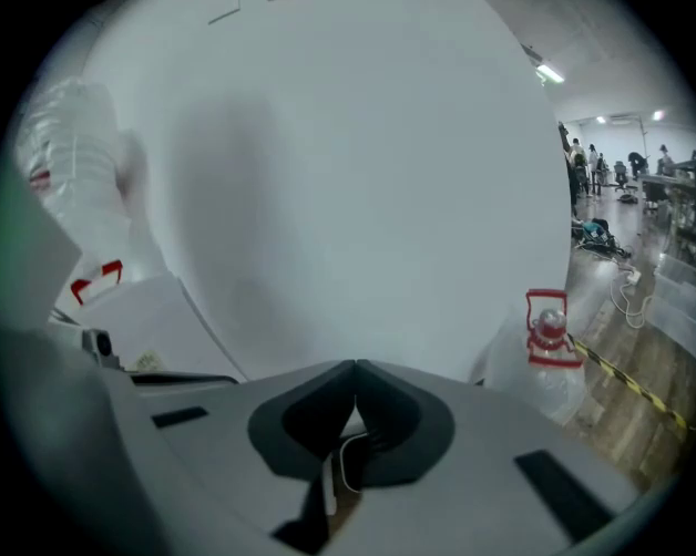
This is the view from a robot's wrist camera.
The spot at [289, 236] has a depth from the camera of 11 inches.
A straight line from the spot at [377, 178] to the spot at [412, 235] would be 5 inches long.
The image puts the spot at [256, 291] at a depth of 12 inches.
In terms of distance to the camera, between the spot at [377, 178] and the spot at [293, 292] the larger belongs to the spot at [293, 292].
From the lens, the spot at [397, 230] is about 11 inches away.
In this image, the depth of the spot at [412, 235] is roughly 12 inches.
